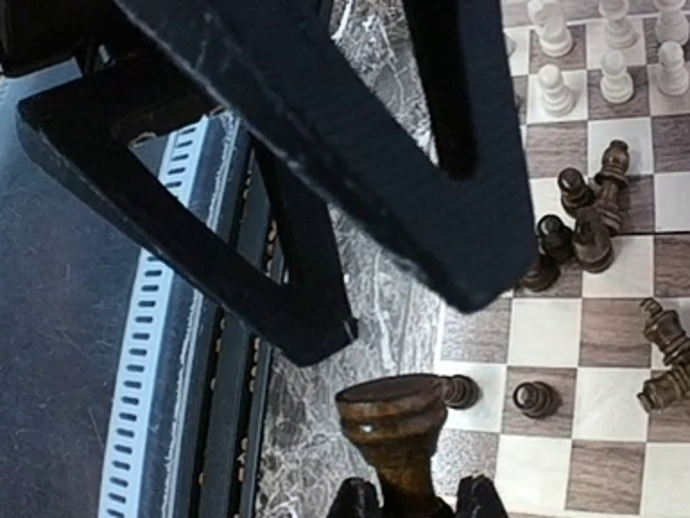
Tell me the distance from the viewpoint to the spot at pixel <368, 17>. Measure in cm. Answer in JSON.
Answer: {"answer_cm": 39.4}
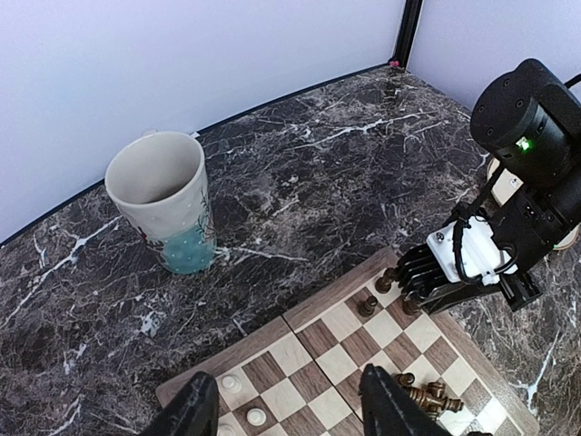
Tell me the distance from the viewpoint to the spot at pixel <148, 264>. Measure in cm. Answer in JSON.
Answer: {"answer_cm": 34.7}
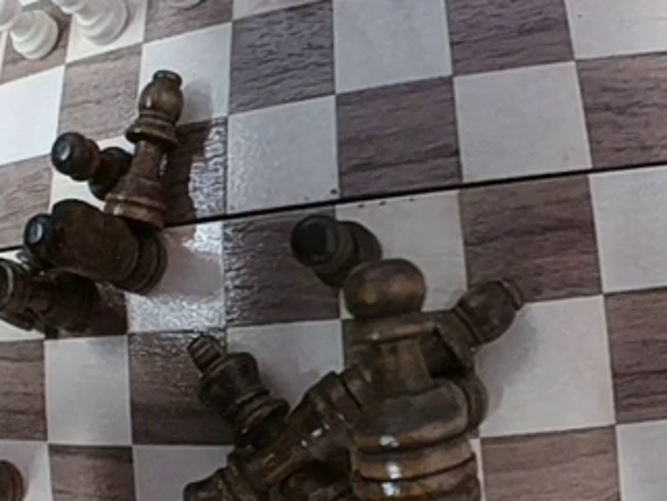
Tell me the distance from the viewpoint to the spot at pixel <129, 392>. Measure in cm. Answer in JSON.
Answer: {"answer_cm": 18.4}
